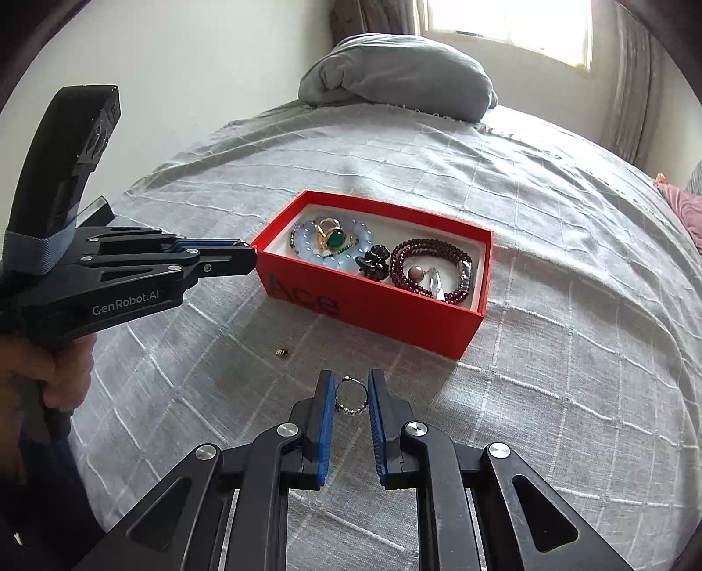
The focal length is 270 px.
Comparing how far the point at column 324, row 153 and the point at column 330, row 339 are from the camera, the nearer is the point at column 330, row 339.
Along the camera's viewing axis, the point at column 229, row 217 is 13.0 inches out.
Of the point at column 377, row 321 and the point at column 507, row 132, the camera is farther from the point at column 507, row 132.
Of the two, the point at column 401, row 381 and the point at column 401, row 123, the one nearest the camera is the point at column 401, row 381.
Measured point to point, the point at column 229, row 217 and the point at column 401, row 123 are 18.8 inches apart.
